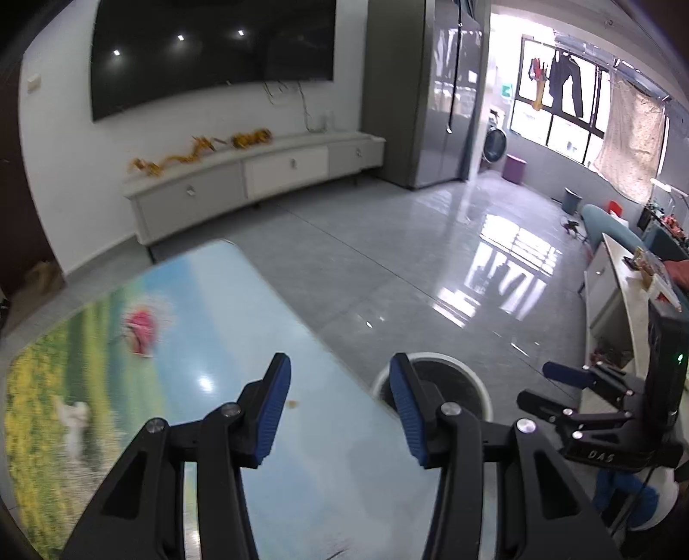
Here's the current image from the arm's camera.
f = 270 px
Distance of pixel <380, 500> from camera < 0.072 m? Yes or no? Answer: no
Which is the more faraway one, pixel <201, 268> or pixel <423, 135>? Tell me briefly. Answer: Of pixel <201, 268> and pixel <423, 135>, the one with the larger depth is pixel <423, 135>.
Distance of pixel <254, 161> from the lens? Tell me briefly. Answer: Pixel <254, 161> sits 1.25 m from the camera.
